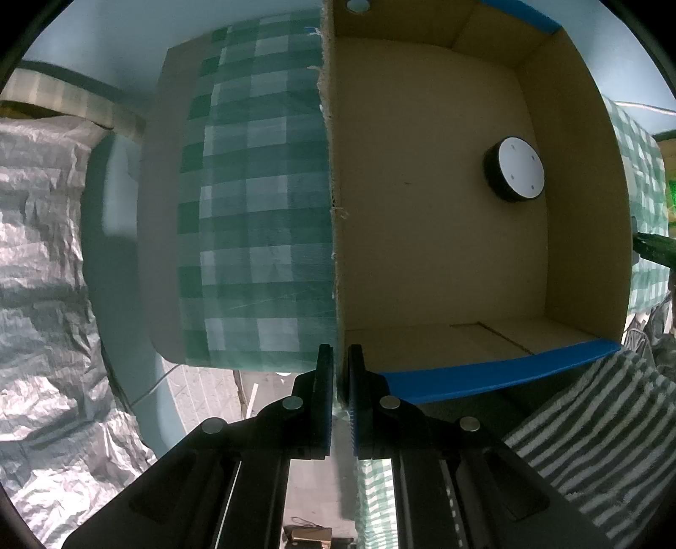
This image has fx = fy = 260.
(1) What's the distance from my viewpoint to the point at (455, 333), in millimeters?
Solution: The camera is 194 mm from the point at (455, 333).
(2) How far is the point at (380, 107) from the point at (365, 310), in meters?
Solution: Roughly 0.182 m in a straight line.
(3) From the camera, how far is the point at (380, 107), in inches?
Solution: The point at (380, 107) sits about 7.5 in away.
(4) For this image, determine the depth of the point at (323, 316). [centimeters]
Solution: Its depth is about 21.9 cm.
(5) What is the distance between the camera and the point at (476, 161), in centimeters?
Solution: Estimated at 19.6 cm.
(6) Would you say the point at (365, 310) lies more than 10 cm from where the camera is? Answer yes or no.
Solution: Yes
